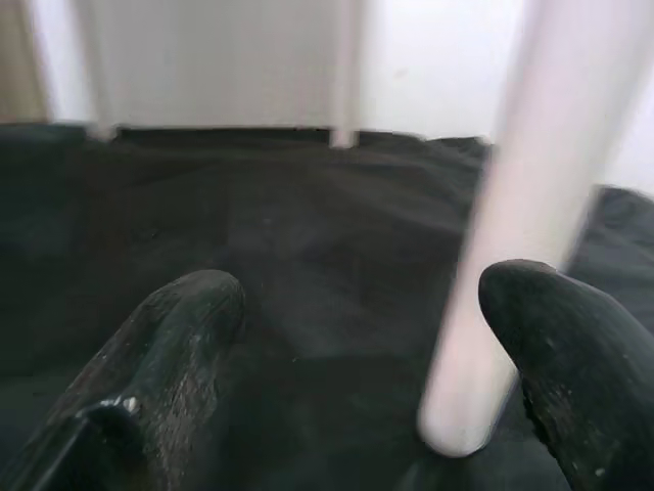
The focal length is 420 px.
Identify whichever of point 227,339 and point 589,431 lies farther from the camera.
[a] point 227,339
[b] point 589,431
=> a
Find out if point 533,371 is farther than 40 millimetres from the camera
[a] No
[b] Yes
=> b
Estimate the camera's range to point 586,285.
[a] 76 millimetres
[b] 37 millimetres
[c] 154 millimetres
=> a
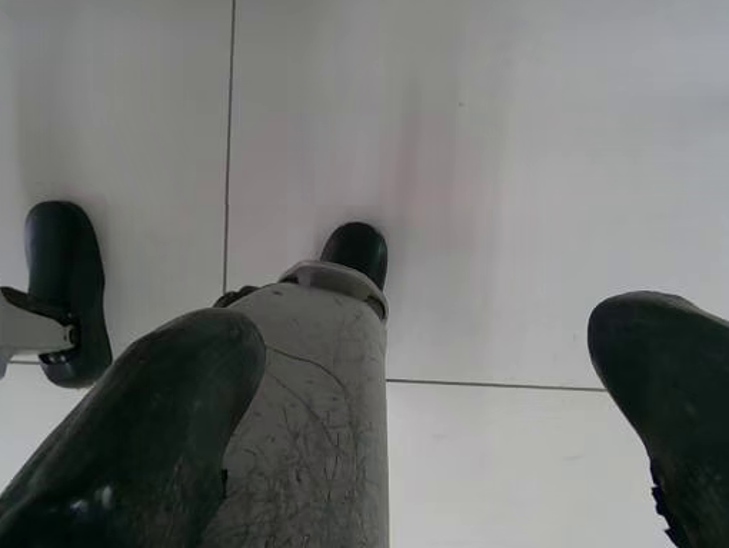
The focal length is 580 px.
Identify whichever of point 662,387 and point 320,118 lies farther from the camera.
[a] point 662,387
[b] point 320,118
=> b
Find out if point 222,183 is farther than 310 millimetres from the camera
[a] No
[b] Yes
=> b
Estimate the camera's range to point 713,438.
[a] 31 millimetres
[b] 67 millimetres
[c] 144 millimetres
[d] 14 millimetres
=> b
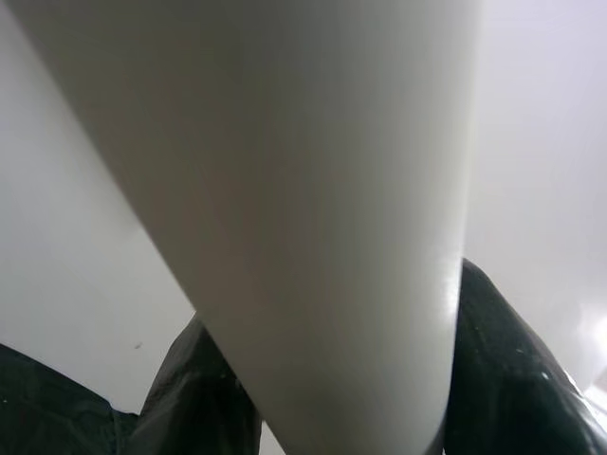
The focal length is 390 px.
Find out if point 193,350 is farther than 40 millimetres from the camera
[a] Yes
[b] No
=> a
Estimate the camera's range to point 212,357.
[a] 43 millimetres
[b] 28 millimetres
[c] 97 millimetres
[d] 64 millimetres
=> d
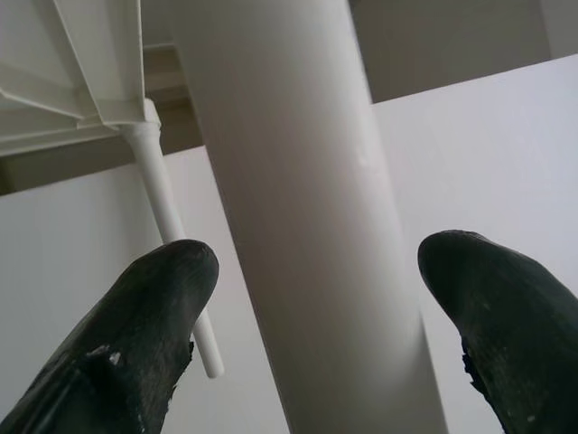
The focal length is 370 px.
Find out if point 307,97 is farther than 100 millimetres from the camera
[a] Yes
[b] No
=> b
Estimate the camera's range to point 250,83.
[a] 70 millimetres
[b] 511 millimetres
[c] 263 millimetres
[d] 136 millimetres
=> a
